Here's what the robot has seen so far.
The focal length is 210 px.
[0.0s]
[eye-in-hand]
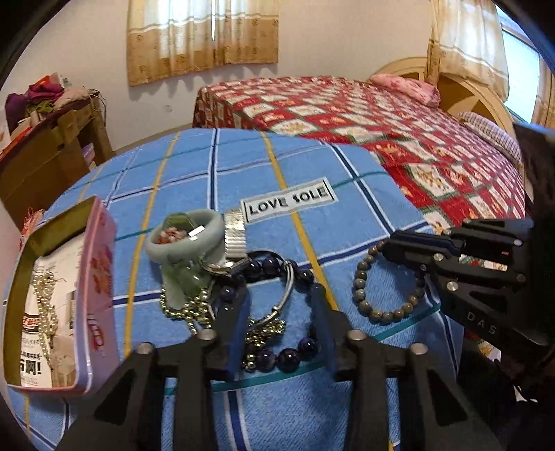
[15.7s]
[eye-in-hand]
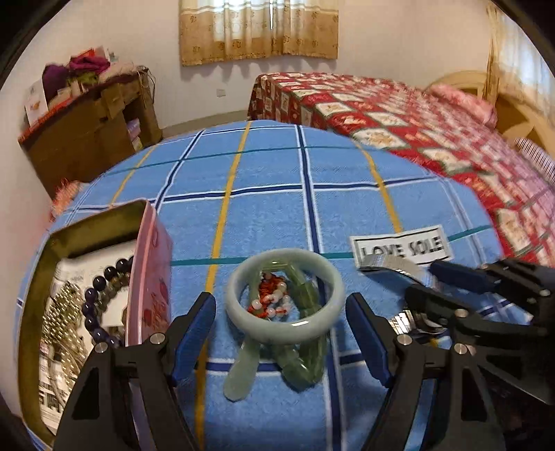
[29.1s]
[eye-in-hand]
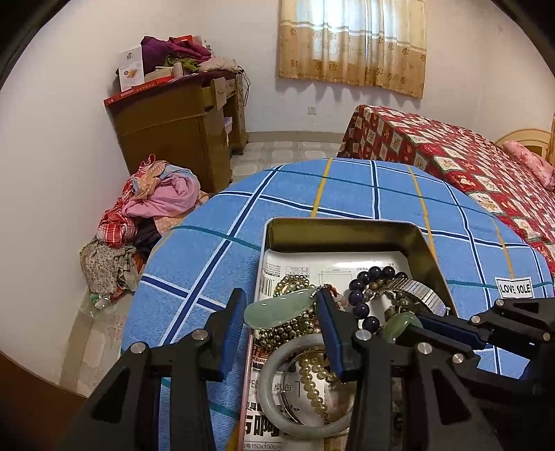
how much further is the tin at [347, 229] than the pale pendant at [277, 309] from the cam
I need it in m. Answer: The gap is 0.080m.
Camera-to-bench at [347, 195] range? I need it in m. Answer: Roughly 0.280m from the viewpoint.
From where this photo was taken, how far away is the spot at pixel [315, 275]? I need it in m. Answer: That's 0.193m.
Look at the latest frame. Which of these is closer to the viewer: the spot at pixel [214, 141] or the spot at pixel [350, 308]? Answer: The spot at pixel [350, 308] is in front.
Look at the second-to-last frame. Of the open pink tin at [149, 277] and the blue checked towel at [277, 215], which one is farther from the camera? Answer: the blue checked towel
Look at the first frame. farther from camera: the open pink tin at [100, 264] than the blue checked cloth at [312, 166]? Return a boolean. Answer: False
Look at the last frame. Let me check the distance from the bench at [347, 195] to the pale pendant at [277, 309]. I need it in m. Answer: 0.216m
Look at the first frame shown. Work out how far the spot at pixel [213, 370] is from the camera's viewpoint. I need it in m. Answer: Somewhere near 0.061m.
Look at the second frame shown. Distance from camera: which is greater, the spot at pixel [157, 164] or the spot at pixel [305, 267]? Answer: Farther: the spot at pixel [157, 164]
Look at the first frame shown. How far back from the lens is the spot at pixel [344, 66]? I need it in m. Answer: It's 1.929m away.
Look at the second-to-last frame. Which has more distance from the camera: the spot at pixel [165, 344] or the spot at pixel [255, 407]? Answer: The spot at pixel [255, 407], by depth.
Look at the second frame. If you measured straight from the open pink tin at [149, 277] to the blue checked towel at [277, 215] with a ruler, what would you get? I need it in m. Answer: 0.116m
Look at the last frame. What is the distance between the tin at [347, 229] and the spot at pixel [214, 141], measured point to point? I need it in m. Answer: Somewhere around 1.091m.
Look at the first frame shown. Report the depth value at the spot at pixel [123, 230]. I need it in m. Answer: 0.192m from the camera.
